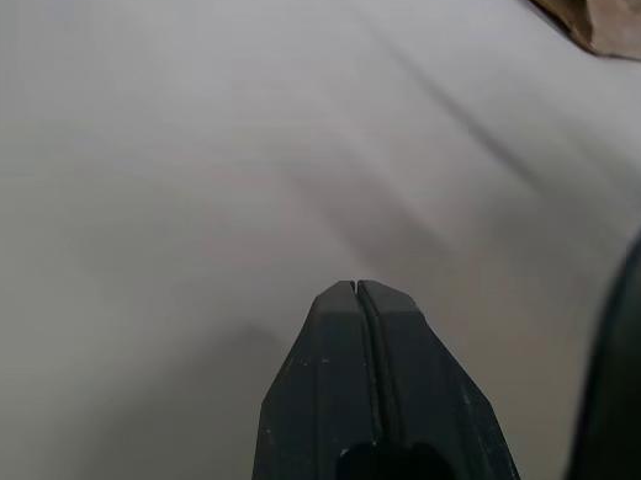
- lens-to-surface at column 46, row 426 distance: 8 cm
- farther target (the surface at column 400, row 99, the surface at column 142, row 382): the surface at column 400, row 99
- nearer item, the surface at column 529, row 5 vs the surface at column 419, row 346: the surface at column 419, row 346
